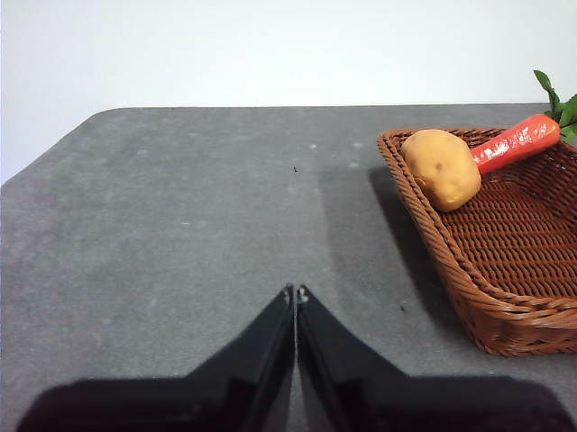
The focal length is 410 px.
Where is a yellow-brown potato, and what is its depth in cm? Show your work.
Position in the image: (442, 164)
Edges: (424, 130), (461, 204)
Apparent size = √((461 - 424)² + (204 - 130)²) = 83 px
Physical size ≈ 8.2 cm
Distance from the camera = focal length · physical size / apparent size = 410 · 8.2 / 83 = 40.5 cm
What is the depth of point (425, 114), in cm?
69.8
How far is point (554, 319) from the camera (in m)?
0.211
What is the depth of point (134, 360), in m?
0.261
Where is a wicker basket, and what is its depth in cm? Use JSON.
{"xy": [503, 251], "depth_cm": 34.6}
